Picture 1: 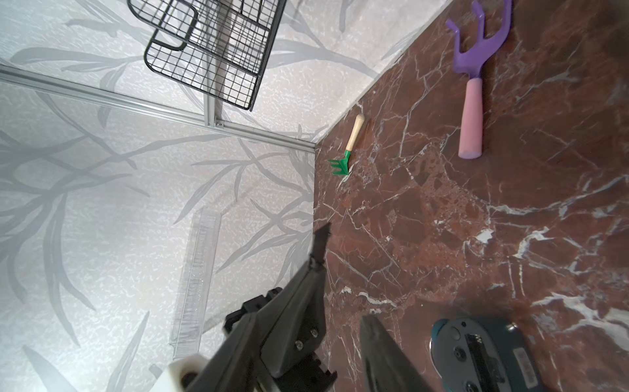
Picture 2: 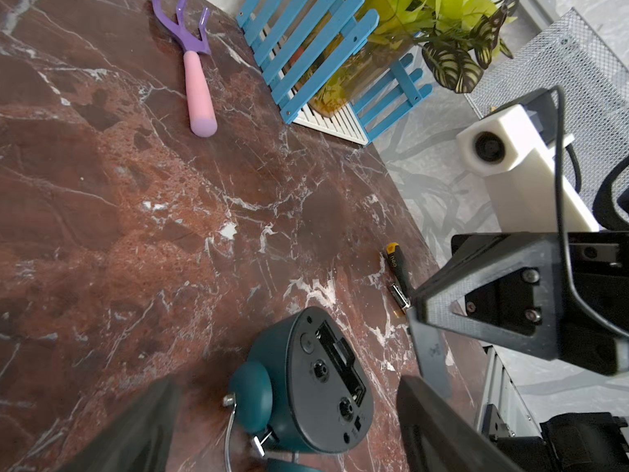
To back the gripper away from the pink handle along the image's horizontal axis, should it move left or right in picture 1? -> left
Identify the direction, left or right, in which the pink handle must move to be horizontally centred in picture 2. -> right
